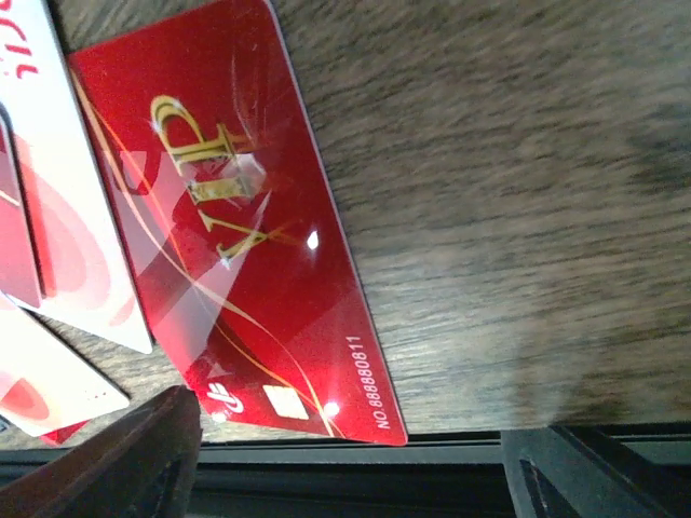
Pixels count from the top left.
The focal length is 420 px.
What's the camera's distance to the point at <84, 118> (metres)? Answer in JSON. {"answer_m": 0.065}
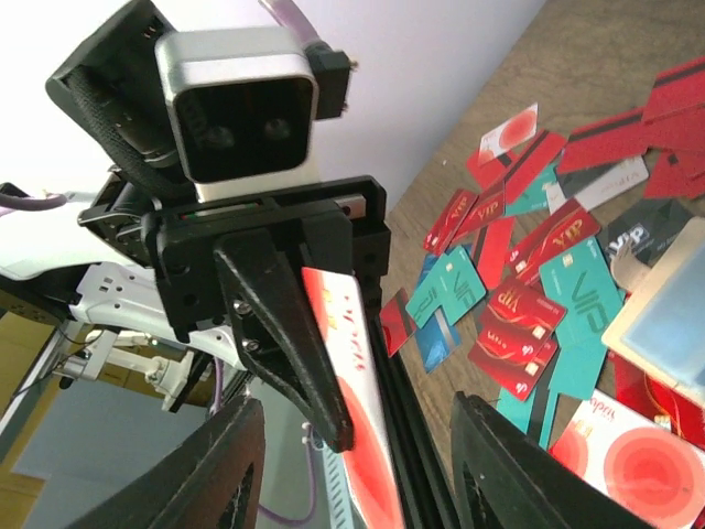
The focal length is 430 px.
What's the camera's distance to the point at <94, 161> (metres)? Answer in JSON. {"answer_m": 0.666}
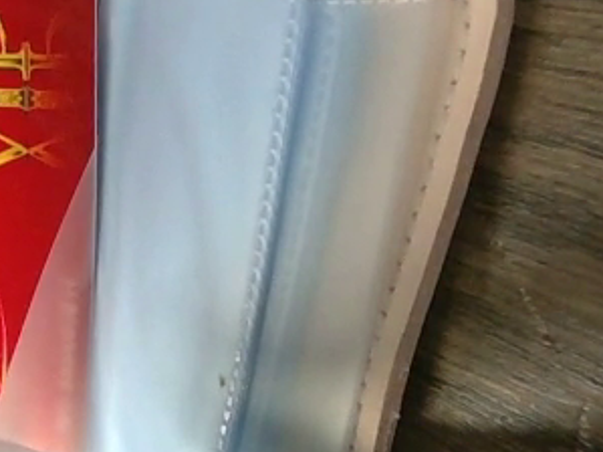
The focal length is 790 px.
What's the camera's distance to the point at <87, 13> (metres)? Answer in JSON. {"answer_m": 0.119}
